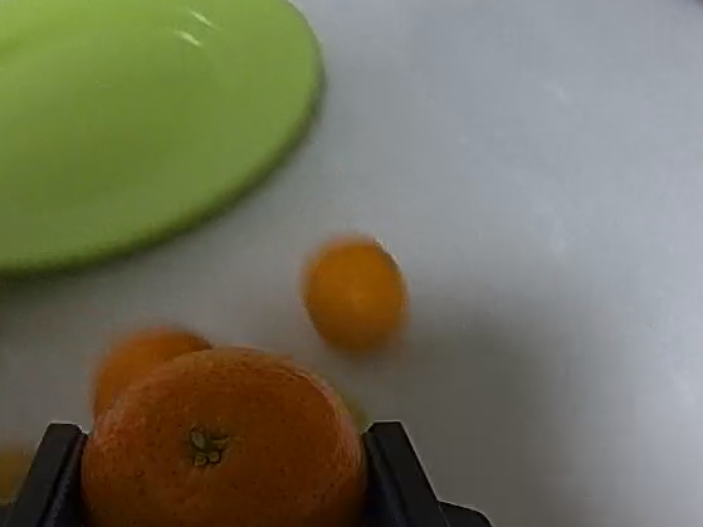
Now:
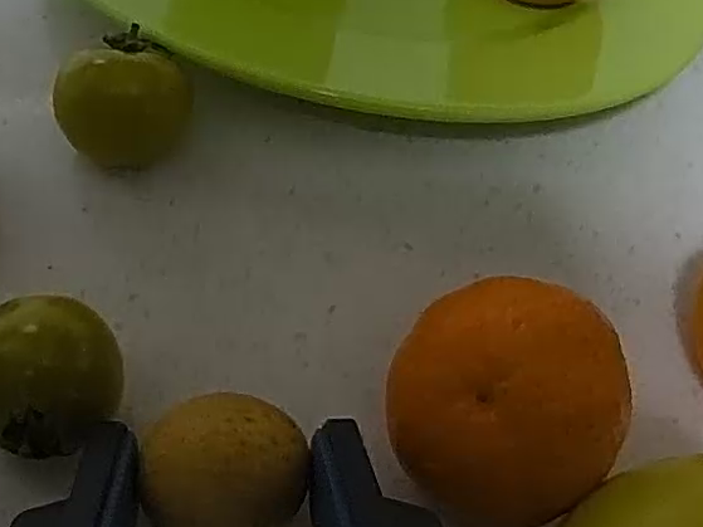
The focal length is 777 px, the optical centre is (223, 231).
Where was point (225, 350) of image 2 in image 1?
[21, 426]
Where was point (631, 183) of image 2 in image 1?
[270, 234]
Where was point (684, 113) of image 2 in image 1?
[313, 168]
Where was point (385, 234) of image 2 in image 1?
[103, 329]
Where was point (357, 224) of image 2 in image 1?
[85, 329]
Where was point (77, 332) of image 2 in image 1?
out of view
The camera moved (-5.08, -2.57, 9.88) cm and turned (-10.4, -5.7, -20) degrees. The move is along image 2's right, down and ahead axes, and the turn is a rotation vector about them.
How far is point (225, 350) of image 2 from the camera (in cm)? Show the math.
Same point in image 1: (21, 426)
Lens distortion: too large to triangulate
Depth by eye ~ 14.9 cm
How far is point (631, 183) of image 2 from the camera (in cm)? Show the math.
Same point in image 1: (270, 234)
Lens distortion: too large to triangulate
Depth by eye ~ 17.6 cm
